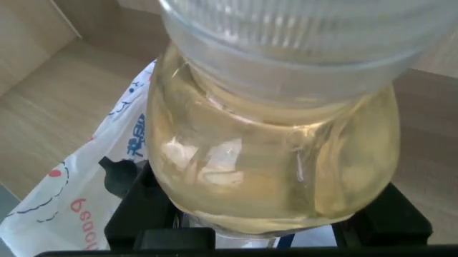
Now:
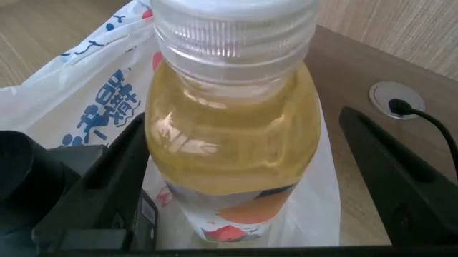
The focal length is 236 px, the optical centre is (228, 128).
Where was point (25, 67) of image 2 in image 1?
[62, 122]
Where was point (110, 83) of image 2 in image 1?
[139, 123]
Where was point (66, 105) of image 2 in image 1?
[119, 142]
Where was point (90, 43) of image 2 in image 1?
[123, 103]
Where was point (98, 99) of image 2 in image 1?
[135, 134]
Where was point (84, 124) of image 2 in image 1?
[131, 151]
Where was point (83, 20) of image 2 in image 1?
[87, 74]
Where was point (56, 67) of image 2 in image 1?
[108, 123]
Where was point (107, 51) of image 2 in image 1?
[134, 106]
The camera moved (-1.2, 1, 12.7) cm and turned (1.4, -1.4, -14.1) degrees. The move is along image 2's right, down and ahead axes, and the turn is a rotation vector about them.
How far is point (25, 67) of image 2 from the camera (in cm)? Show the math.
In image 1: (62, 122)
Lens distortion: small
Without the rotation = (62, 122) rotated by (-1.4, 1.4, 14.1) degrees = (76, 89)
Parallax in x = 76 - 25 = 51 px
Pixels from centre = 76 - 228 = -152 px
Depth = (focal length × move right - pixels from centre × move ahead) / parallax = (236 × (-1.2) - (-152) × 12.7) / 51 = (-283.2 - (-1930.4)) / 51 = 1647.2 / 51 = 32.3 cm
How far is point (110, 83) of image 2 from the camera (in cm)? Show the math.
In image 1: (139, 123)
Lens distortion: small
Without the rotation = (139, 123) rotated by (-1.4, 1.4, 14.1) degrees = (149, 108)
Parallax in x = 149 - 110 = 39 px
Pixels from centre = 149 - 228 = -79 px
Depth = (focal length × move right - pixels from centre × move ahead) / parallax = (236 × (-1.2) - (-79) × 12.7) / 39 = (-283.2 - (-1003.3)) / 39 = 720.1 / 39 = 18.5 cm
